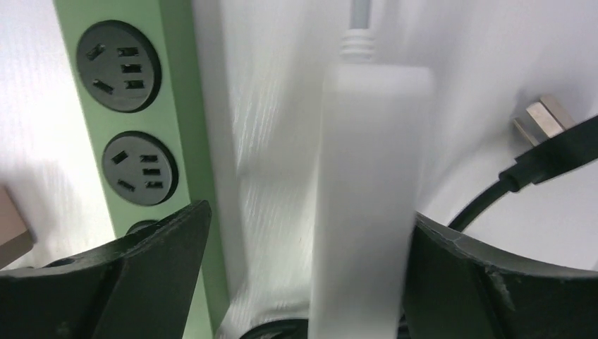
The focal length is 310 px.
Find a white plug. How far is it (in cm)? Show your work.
Location: (367, 198)
Edge pixels: (317, 199), (414, 206)
Apparent size = √((414 − 317)² + (206 − 199)²) = 97 px
Real size ≈ 3.5 cm
Distance = focal length × real size / apparent size = 310 × 3.5 / 97 = 11.2 cm
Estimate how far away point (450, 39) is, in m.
0.149
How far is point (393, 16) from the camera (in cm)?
14.6
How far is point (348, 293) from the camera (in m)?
0.114
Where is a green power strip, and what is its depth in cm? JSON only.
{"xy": [176, 106], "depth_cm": 13.4}
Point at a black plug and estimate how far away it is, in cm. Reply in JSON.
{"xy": [557, 141], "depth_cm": 13.9}
